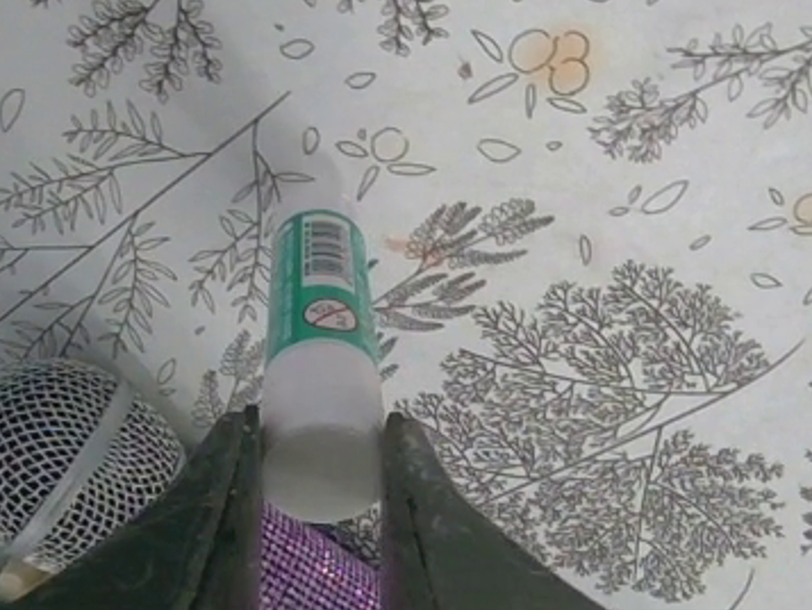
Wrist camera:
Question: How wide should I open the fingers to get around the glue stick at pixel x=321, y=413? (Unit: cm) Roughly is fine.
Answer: 2 centimetres.

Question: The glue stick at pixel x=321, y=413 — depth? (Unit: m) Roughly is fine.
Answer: 0.14 metres.

